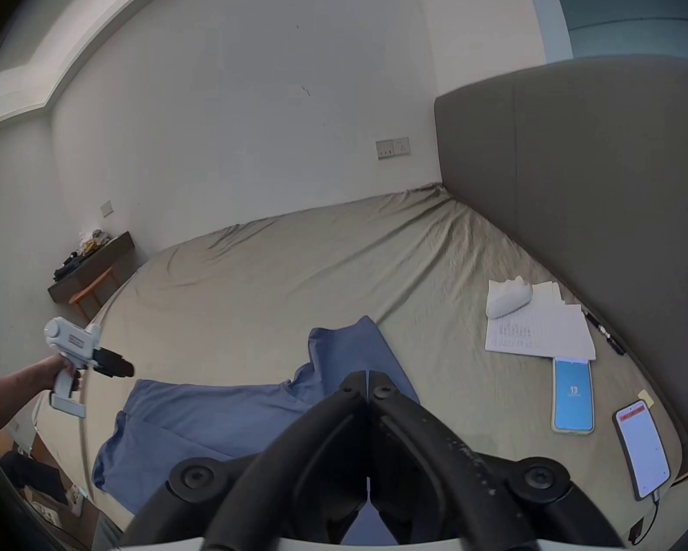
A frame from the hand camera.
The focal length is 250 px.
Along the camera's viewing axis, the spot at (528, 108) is 14 inches out.
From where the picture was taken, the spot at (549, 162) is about 14 inches away.
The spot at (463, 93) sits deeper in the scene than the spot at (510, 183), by 4 inches.
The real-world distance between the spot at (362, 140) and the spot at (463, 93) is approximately 24 inches.
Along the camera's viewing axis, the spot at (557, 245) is 16 inches out.
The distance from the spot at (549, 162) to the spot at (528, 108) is 6 inches.
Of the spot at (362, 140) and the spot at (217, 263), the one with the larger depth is the spot at (362, 140).
